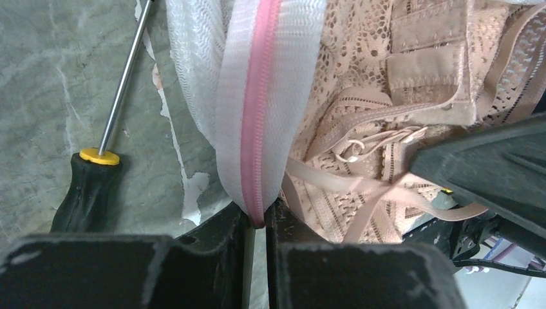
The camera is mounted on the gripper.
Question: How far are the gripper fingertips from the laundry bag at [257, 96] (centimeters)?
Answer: 7.4

